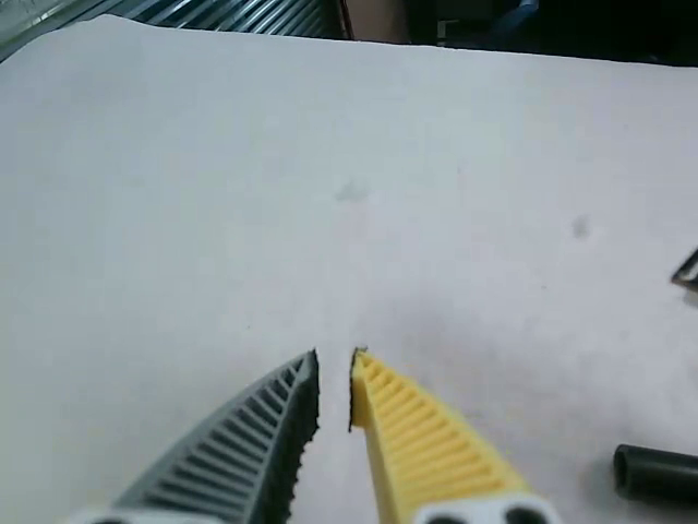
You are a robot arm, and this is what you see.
> Assess if the black sleeve at 654,475 is at a larger distance from the camera than the surface at 361,205. Yes or no?
No
> distance from the surface at 63,222 to the black sleeve at 654,475? Report lengths in mm. Tell me briefly.
I get 306 mm.
> how far past the surface at 245,407 is the surface at 488,139, depth-wise
Report lengths in mm. Tell me briefly.
Looks like 213 mm.
> Checking: how far is the surface at 33,45 from my camera right now? Report lengths in mm. Tell me briefly.
Approximately 452 mm.
> How much farther from the camera is the surface at 462,116 than the surface at 194,253? Report lengths in mm. Tell me briefly.
72 mm behind.
> Please estimate how far the surface at 361,205 lies from the surface at 245,407. Report lengths in mm. Tell me briefly.
Around 192 mm.
> the camera and the surface at 63,222 less than 400 mm apart? Yes or no?
Yes
